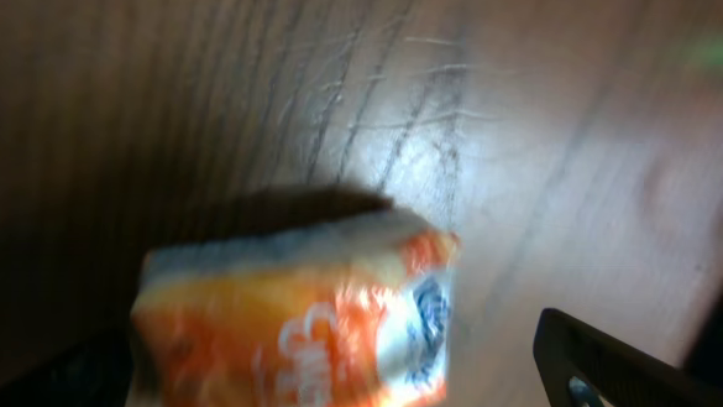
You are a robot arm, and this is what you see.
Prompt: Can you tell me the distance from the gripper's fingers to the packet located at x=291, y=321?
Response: 0.8 inches

